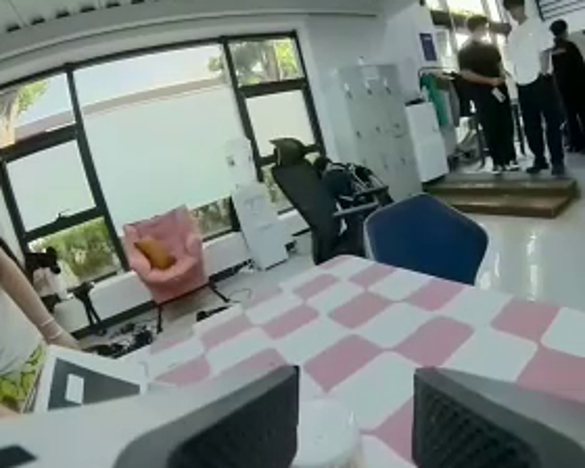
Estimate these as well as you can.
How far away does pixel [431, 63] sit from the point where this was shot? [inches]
About 158.5 in from the camera.
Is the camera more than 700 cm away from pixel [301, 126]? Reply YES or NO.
NO
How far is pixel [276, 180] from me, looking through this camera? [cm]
The depth is 172.0 cm.
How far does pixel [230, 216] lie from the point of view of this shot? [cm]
It's about 361.4 cm away.
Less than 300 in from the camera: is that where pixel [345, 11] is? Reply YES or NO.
YES
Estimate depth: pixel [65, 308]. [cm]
Somewhere near 283.3 cm.
